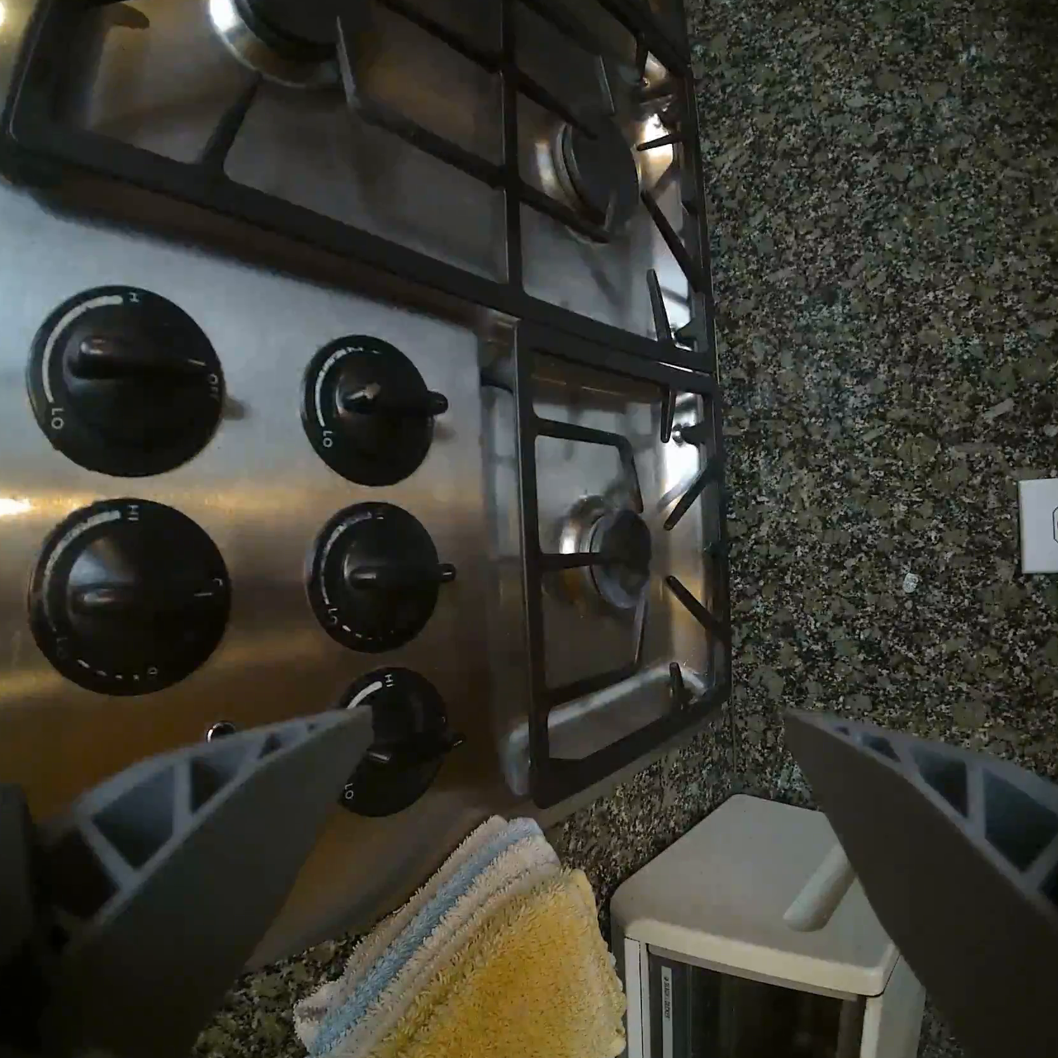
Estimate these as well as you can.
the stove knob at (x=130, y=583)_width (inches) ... 3
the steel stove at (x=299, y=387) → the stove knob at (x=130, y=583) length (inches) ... 4
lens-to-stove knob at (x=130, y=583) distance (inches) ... 8
